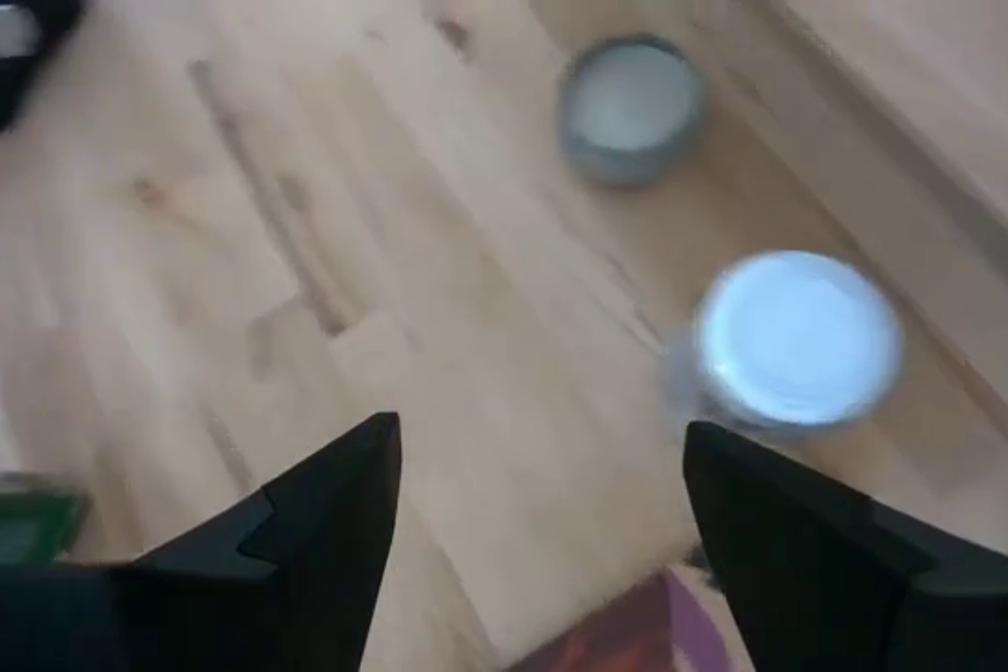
Question: Tell me the width of the small bowl in the real world. Measure in centimeters.
Answer: 6.0 cm

Question: Of the white-lidded jar near (783, 364) and the small bowl, which has the smaller depth?
Answer: the white-lidded jar

